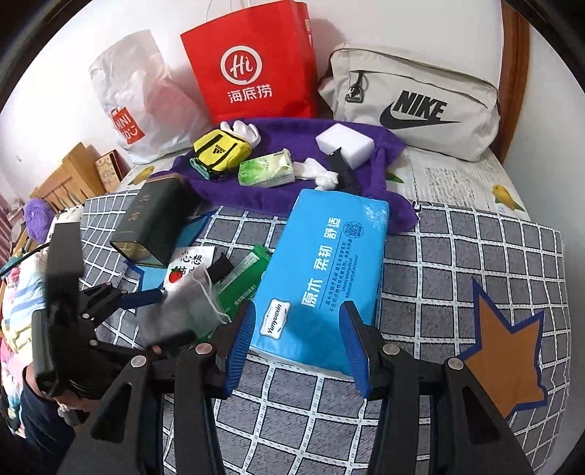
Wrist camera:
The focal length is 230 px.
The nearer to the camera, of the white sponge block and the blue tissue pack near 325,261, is the blue tissue pack.
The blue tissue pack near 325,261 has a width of 8.5 centimeters.
